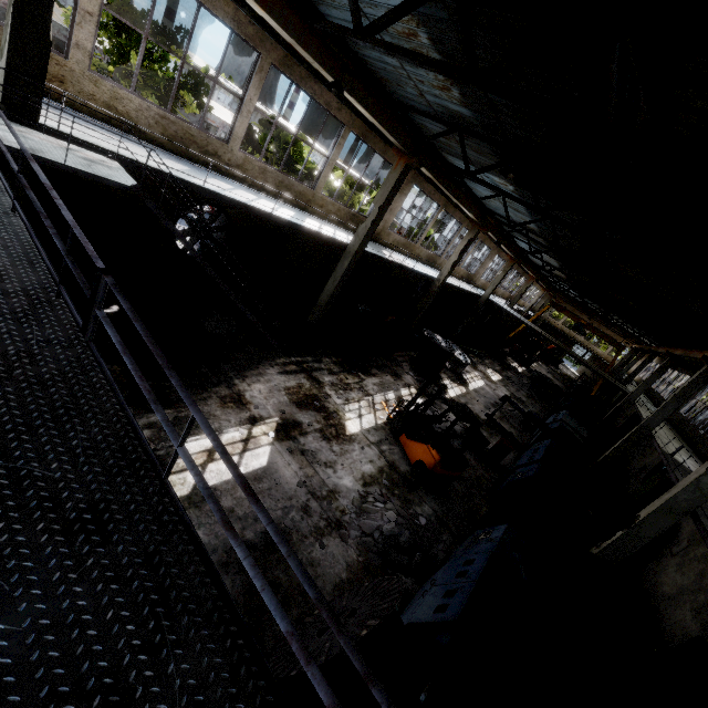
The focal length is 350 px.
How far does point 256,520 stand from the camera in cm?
687

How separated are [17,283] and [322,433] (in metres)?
8.06

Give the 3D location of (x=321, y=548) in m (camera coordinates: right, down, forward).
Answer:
(-0.66, 3.90, 7.11)

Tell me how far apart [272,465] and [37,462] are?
666cm

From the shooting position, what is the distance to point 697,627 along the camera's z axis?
31.3ft

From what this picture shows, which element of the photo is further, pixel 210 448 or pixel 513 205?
pixel 513 205

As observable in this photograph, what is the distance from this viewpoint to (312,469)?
8781mm

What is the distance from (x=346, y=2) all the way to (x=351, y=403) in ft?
36.8

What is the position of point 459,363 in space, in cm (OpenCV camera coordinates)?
(643, 57, 2155)

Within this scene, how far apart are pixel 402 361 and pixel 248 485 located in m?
17.3

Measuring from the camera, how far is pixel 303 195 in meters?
14.3

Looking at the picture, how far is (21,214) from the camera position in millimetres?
3447

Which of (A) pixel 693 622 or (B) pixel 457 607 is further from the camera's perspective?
(A) pixel 693 622

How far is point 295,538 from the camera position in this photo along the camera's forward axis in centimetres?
701

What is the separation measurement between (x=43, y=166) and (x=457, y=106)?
11.7 m

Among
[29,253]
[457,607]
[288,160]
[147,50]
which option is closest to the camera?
[29,253]

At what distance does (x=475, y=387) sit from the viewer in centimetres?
2169

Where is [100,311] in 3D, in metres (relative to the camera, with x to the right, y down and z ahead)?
(-1.77, -0.30, 2.47)

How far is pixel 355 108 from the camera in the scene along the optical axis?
13.2 metres

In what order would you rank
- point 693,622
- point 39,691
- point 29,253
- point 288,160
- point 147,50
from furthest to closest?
point 288,160 > point 147,50 > point 693,622 > point 29,253 > point 39,691

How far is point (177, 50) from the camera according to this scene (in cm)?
2078

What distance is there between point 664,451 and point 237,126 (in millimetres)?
18658
